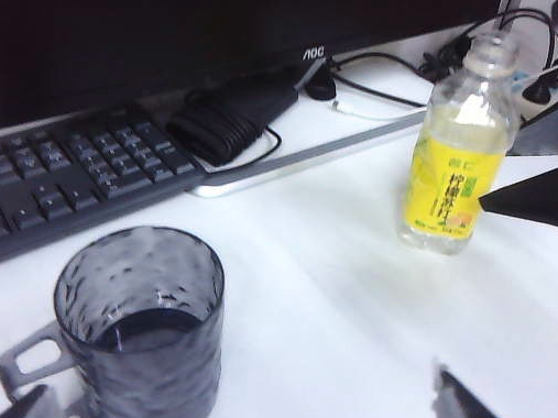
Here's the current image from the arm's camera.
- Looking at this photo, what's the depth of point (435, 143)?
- Depth: 32.7 centimetres.
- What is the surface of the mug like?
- It has a dimpled, rippled texture all over its see-through grey sides.
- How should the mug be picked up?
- By the handle, keeping it upright.
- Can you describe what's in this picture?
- A white desk holds a see-through grey mug with dark liquid in it, a clear bottle with a yellow label, a black keyboard and some black cables below an AOC monitor.
